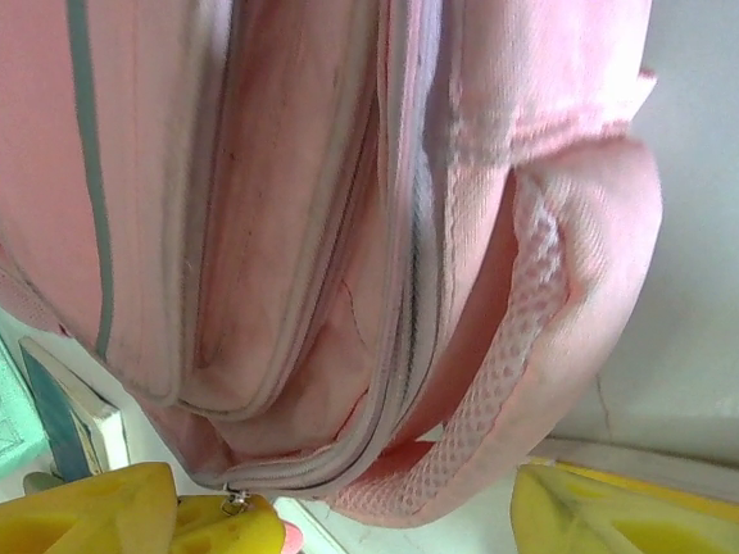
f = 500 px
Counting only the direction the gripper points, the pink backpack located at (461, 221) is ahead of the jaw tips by 0.024 m.
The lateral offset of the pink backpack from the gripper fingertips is 0.022 m right.
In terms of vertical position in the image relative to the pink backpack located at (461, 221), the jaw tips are further down.
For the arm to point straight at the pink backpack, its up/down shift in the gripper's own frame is 0.044 m up.
